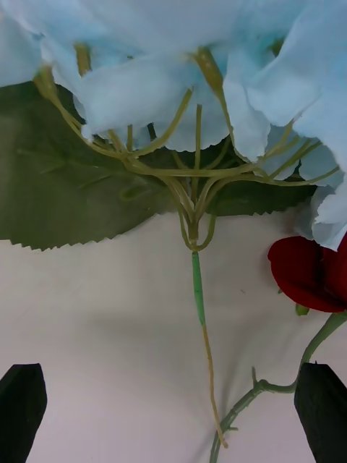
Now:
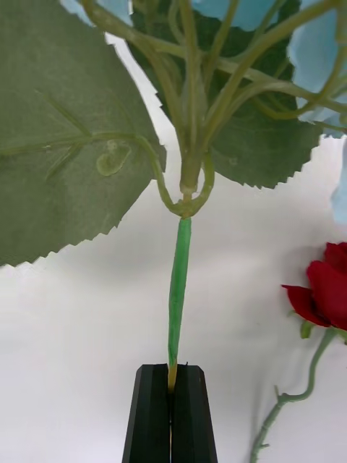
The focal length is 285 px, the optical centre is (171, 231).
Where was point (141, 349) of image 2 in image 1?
[76, 313]
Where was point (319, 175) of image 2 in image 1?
out of view
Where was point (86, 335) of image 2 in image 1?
out of view
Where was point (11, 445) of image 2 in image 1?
out of view
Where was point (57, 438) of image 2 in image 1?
out of view
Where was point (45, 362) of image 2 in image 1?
out of view
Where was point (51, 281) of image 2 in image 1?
out of view
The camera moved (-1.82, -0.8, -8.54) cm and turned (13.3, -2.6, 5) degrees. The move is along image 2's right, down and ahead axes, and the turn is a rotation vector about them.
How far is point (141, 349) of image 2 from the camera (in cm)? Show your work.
Match in image 1: (76, 313)
Lens distortion: small
Corrected for the turn = (76, 313) rotated by (-13.3, 2.6, -5) degrees = (92, 398)
Disparity in x = 92 − 141 = -49 px
Pixels from centre = 92 − 171 = -79 px
Depth = (focal length × move right − pixels from centre × move ahead) / disparity = (285 × (-1.82) − (-79) × (-8.54)) / (-49) = (-518.7 − 674.66) / (-49) = -1193.36 / (-49) = 24.4 cm
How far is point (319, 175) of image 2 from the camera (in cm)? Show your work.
Match in image 1: out of view, so can't triangulate
Depth by eye ≈ 22.8 cm
